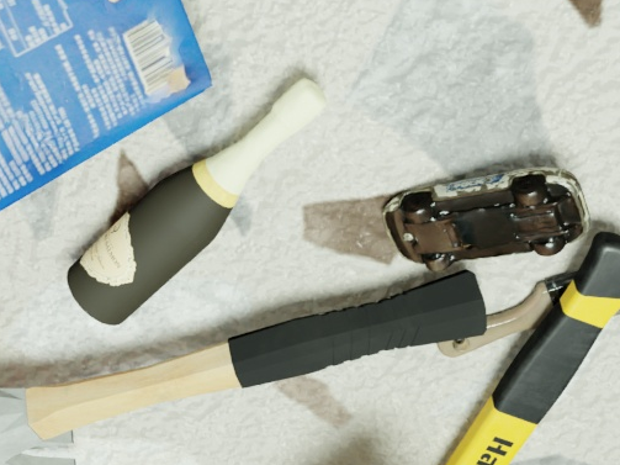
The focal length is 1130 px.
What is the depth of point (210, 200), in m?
0.610
